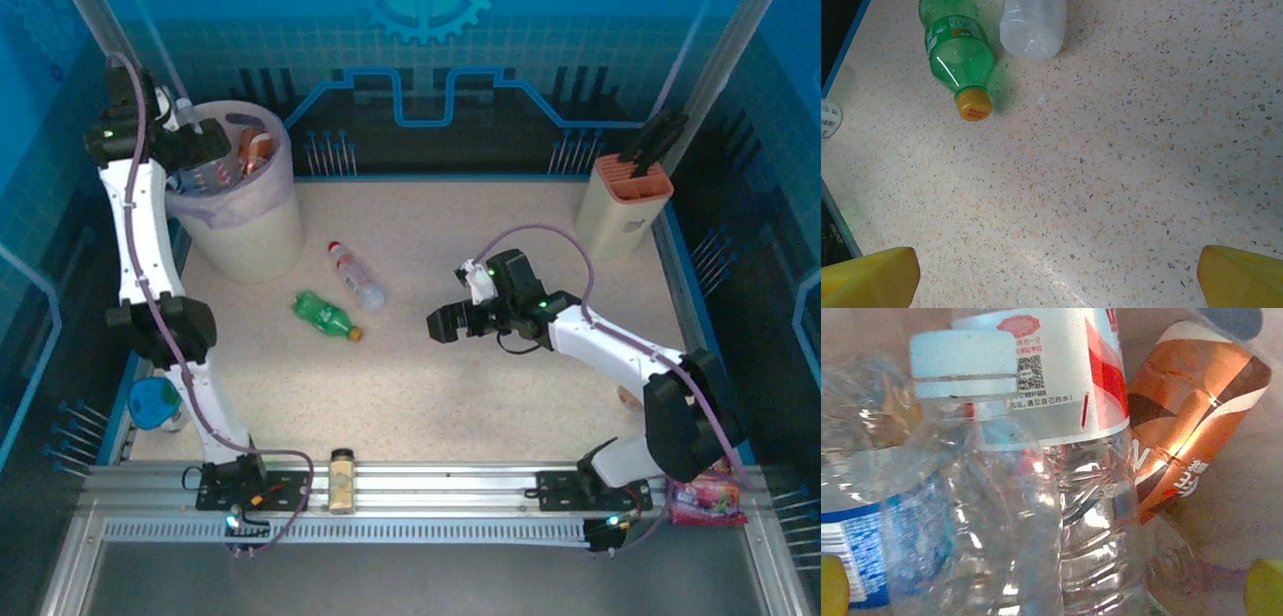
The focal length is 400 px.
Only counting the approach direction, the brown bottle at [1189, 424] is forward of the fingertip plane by four inches.
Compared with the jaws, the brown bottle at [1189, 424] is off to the right.
